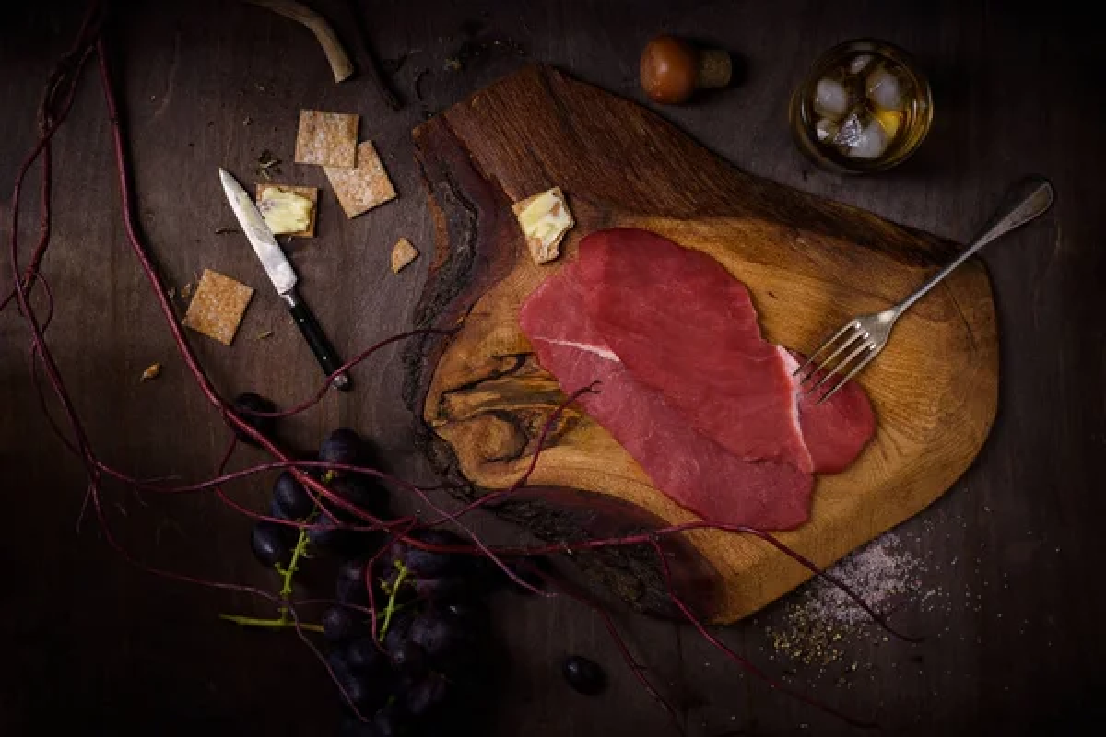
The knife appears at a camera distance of 84.4 cm.
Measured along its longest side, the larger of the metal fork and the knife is the metal fork.
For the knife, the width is 1.7 cm.
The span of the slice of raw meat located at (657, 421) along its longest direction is 20.5 cm.
